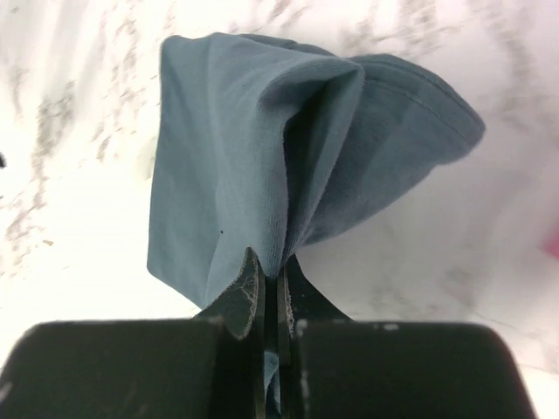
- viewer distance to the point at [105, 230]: 35.7 cm
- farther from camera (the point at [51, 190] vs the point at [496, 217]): the point at [51, 190]
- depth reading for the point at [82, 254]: 37.3 cm
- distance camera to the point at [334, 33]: 25.4 cm
